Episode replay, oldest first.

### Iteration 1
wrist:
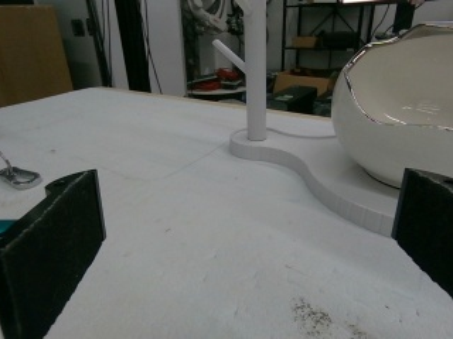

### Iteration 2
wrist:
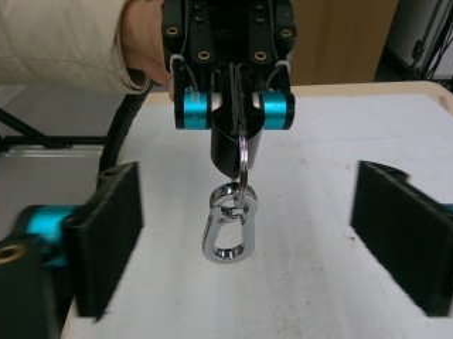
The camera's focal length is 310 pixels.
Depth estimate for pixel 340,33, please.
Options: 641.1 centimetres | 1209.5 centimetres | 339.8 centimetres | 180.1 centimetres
180.1 centimetres
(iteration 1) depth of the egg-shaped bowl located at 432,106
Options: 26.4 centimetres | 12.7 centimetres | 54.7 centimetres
26.4 centimetres
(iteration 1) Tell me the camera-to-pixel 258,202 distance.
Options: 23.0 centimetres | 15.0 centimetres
23.0 centimetres
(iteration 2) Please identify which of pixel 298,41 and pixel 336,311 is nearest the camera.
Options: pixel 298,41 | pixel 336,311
pixel 336,311
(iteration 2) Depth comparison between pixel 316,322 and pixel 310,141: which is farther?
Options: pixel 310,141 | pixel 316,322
pixel 310,141
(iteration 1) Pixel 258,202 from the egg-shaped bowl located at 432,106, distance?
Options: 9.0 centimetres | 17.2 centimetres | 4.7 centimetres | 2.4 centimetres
17.2 centimetres
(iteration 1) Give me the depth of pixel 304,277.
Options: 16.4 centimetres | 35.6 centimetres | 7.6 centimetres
16.4 centimetres
